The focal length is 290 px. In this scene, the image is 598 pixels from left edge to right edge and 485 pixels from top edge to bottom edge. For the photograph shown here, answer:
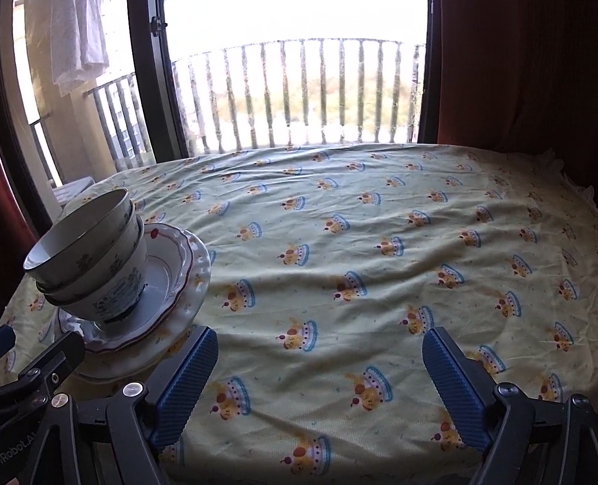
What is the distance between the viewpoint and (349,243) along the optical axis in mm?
354

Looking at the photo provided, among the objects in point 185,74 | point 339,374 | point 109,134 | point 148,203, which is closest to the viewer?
point 339,374

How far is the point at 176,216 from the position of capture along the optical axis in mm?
437

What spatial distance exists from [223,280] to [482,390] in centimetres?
28.7

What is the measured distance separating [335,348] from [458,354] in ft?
0.552

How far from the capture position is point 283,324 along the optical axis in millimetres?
270

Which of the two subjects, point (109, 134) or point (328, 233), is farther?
point (109, 134)

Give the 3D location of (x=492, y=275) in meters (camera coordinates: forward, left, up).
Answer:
(0.290, -0.235, -0.039)

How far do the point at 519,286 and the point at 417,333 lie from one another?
0.161 metres

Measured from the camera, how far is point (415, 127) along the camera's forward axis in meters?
0.771

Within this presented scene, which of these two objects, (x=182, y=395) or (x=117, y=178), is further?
(x=117, y=178)

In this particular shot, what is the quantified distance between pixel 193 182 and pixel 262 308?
0.340 metres

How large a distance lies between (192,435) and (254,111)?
78.8 cm

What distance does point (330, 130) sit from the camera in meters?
0.793

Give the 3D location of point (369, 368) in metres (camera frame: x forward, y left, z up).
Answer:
(0.224, -0.059, -0.109)

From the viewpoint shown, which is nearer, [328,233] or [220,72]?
[328,233]

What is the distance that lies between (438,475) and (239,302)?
0.827 ft

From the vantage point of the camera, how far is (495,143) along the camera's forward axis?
563 millimetres

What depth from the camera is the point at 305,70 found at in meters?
0.684

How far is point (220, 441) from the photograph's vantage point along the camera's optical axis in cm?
18.1

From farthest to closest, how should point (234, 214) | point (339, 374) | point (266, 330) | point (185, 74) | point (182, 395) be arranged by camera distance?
point (185, 74) → point (234, 214) → point (266, 330) → point (339, 374) → point (182, 395)

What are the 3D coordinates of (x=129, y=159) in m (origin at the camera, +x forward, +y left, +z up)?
(2.290, 1.606, 0.791)

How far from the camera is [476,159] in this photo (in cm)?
54.3
